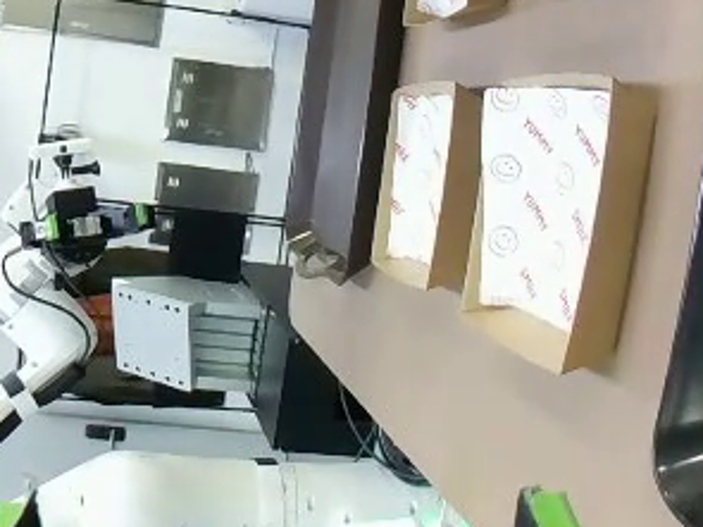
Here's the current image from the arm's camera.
[request] Please tell me the depth of the surface at (101,513) as seen from the camera.
A: 87.6 centimetres
B: 127.9 centimetres
[reply] A
[request] I'm trying to tell which is farther from the camera, the surface at (196,339) or the surface at (506,416).
A: the surface at (196,339)
B: the surface at (506,416)
[reply] A
[request] Tell me: the surface at (194,289) or the surface at (530,118), which is nearer the camera?
A: the surface at (194,289)
B: the surface at (530,118)
[reply] B
[request] Tell me the distance from the camera to the surface at (132,485).
A: 89.9 centimetres
B: 252.6 centimetres
C: 150.7 centimetres
D: 53.7 centimetres
[reply] A
[request] If I'm looking through this camera, how far away is the surface at (568,361)?
A: 40.8 centimetres
B: 20.8 centimetres
[reply] A
